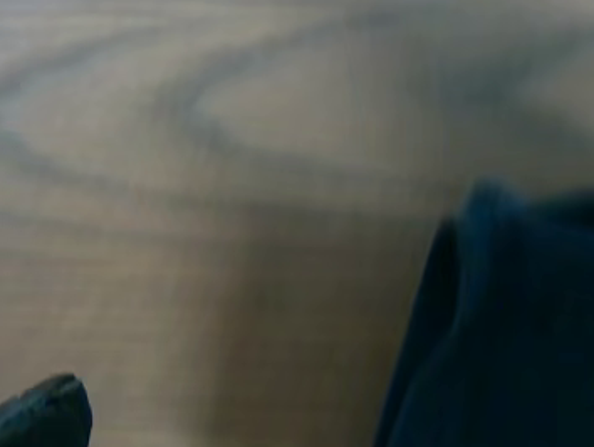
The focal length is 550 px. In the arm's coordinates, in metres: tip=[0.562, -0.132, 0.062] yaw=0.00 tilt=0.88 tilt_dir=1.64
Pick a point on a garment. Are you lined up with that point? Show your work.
Garment: pixel (586, 284)
Where the gripper would land, going straight down: (362, 420)
Offset right in the image ~ 0.067 m
Offset up in the image ~ 0.037 m
Image right, in the arm's axes = (cos(yaw), sin(yaw)) = (cos(0.00), sin(0.00)) = (1.000, 0.000)
Image up, in the arm's axes = (-sin(yaw), cos(yaw)) = (0.000, 1.000)
Move = offset right * image right + offset up * image up = 0.067 * (1.000, 0.000) + 0.037 * (0.000, 1.000) = (0.067, 0.037) m
Target = tip + move = (0.562, -0.132) + (0.067, 0.037) = (0.629, -0.095) m
Length of the move = sqrt(0.067**2 + 0.037**2) = 0.077 m
Lined up (within 0.02 m)? 0.077 >= 0.02, so no
